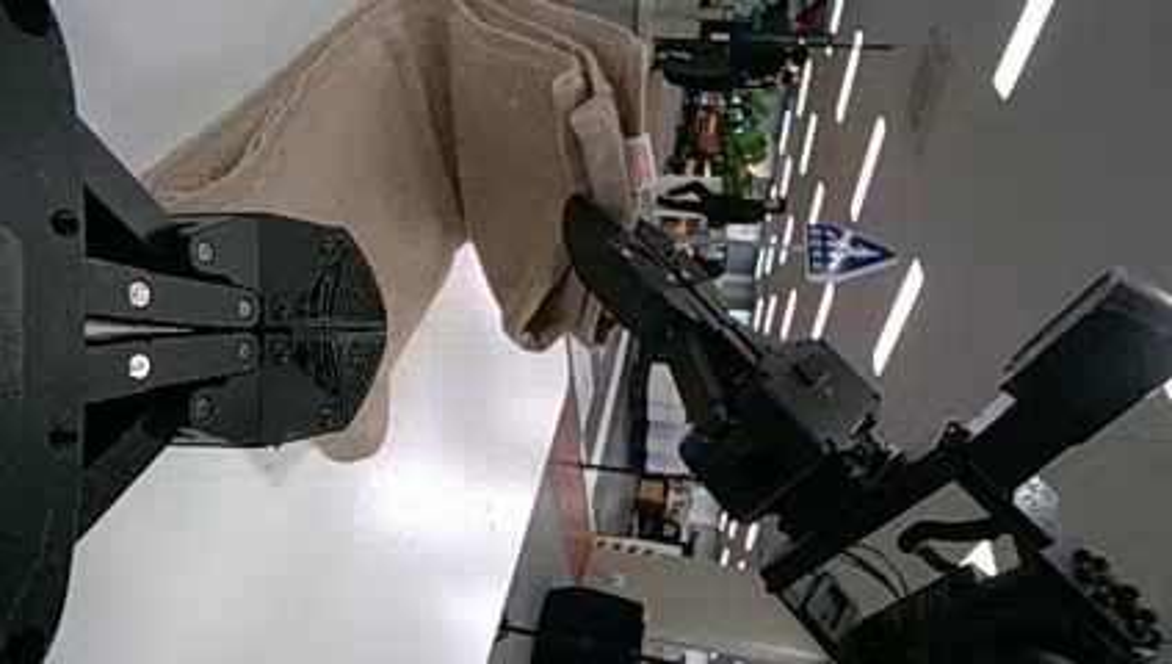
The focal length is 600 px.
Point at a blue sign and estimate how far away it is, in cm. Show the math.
Position in the image: (844, 255)
Edges: (808, 253), (894, 253)
Span in pixels = 894 - 808 = 86 px
Physical span: about 47.8 cm
Distance = focal length * physical span / span in pixels = 600 * 47.8 / 86 = 333.5 cm
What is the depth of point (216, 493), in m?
0.265
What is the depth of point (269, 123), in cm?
24.8
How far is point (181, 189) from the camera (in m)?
0.218
